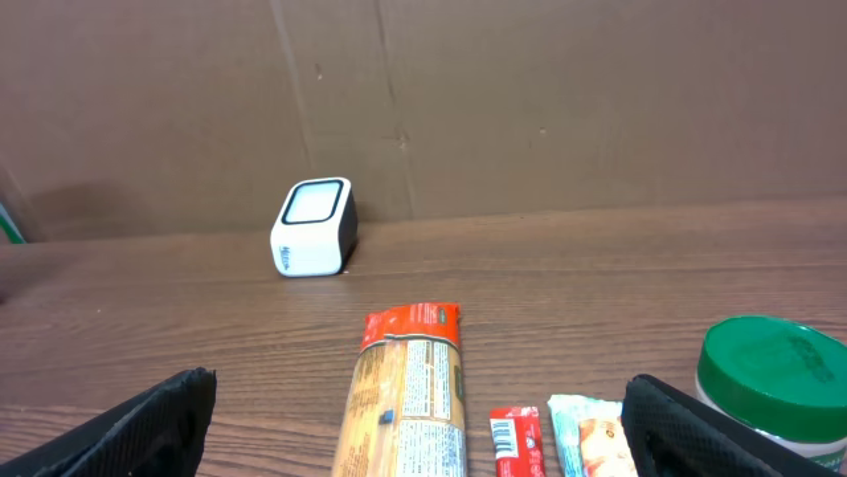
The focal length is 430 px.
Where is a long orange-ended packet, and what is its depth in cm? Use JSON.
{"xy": [401, 439], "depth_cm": 26.3}
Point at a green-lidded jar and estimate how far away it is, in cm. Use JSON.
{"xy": [772, 369], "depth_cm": 21.1}
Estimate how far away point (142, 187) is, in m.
0.733
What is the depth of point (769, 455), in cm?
6.0
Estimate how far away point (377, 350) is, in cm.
34.6
